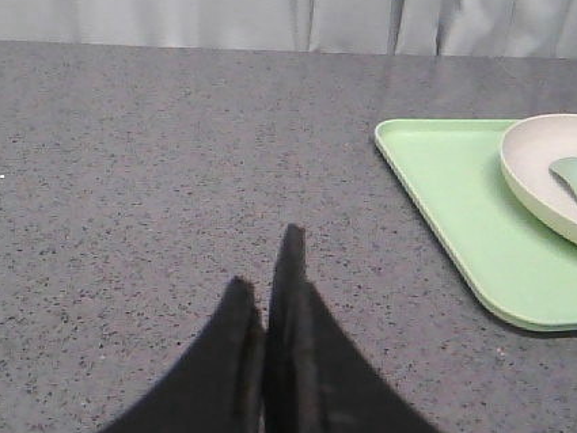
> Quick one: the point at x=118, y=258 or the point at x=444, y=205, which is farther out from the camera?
point at x=444, y=205
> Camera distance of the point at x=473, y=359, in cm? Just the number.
38.4
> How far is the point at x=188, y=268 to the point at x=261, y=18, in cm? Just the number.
41.8
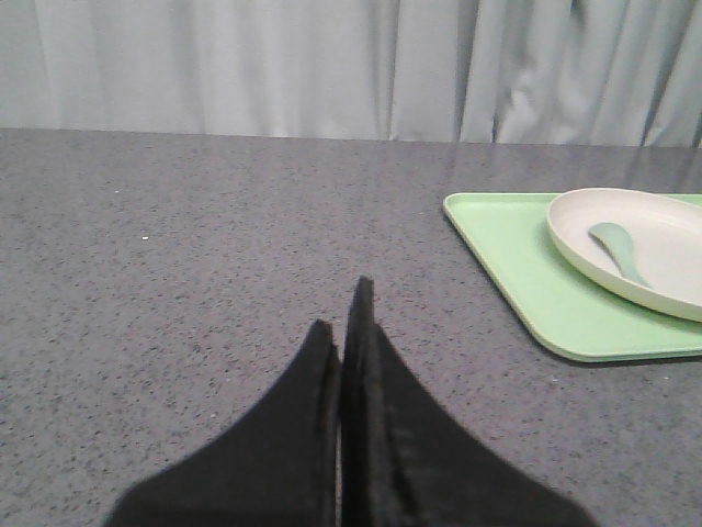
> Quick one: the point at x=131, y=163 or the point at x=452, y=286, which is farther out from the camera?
point at x=131, y=163
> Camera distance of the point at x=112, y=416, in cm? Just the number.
31.8
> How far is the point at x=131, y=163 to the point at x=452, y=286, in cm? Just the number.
40.5
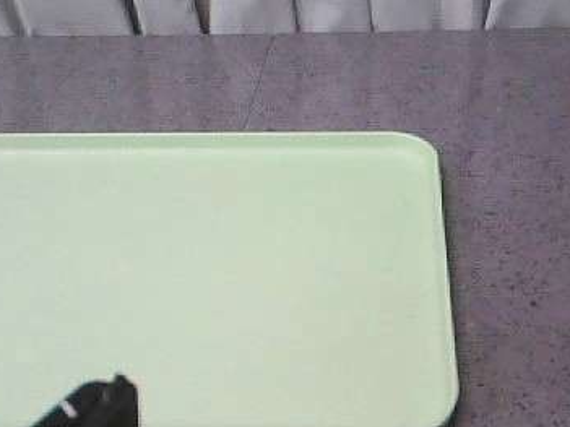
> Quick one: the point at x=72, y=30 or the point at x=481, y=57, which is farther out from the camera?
point at x=72, y=30
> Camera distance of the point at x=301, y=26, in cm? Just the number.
73.9
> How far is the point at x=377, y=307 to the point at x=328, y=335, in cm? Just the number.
3.2
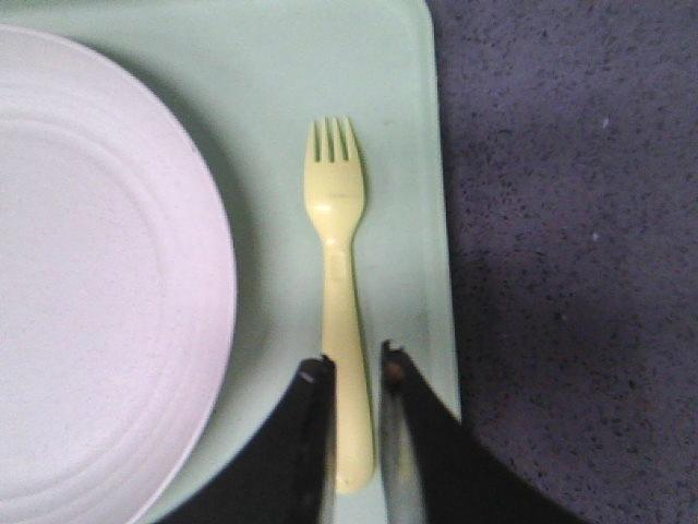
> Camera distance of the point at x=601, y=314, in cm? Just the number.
22.3
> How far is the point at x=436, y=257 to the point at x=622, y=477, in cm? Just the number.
11.3
